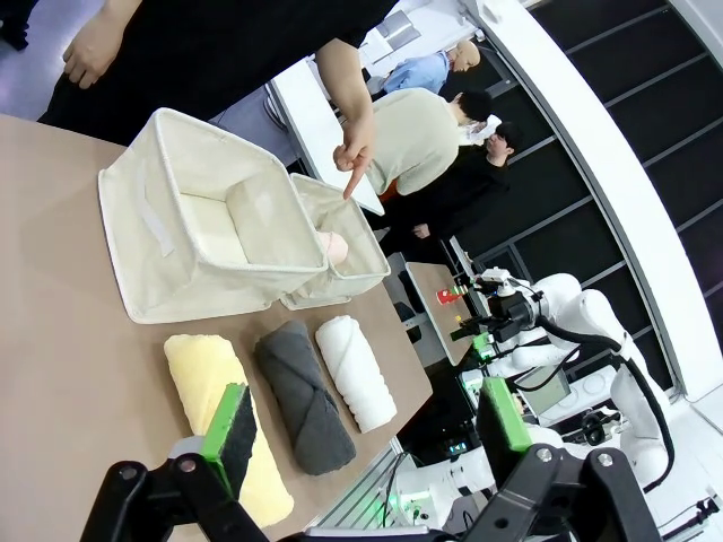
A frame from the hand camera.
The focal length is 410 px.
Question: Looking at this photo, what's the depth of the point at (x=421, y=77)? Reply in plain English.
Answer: The camera's distance to the point at (x=421, y=77) comes out to 1956 millimeters.

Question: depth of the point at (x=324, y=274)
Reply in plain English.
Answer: The camera is separated from the point at (x=324, y=274) by 668 millimeters.

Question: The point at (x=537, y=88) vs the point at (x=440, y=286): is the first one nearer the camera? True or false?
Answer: False

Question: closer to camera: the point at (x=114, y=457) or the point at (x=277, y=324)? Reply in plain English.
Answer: Out of the point at (x=114, y=457) and the point at (x=277, y=324), closest to the camera is the point at (x=114, y=457).

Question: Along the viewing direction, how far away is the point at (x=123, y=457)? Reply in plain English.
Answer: The point at (x=123, y=457) has a depth from the camera of 317 millimeters.

